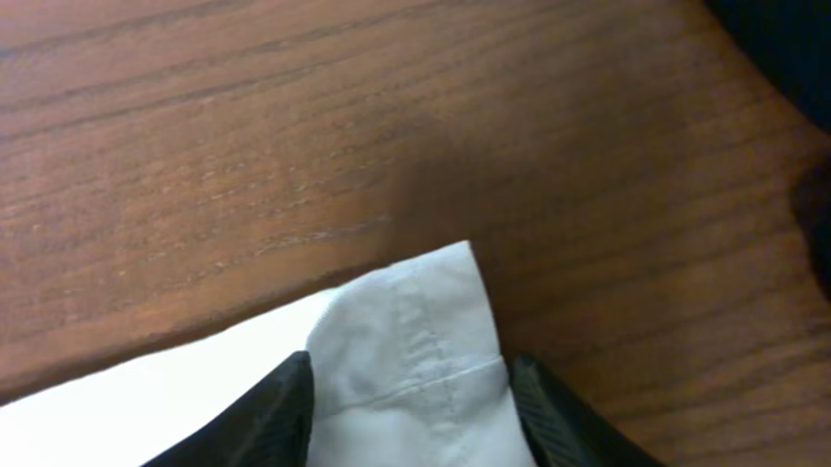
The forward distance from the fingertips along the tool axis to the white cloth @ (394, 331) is 8 mm.
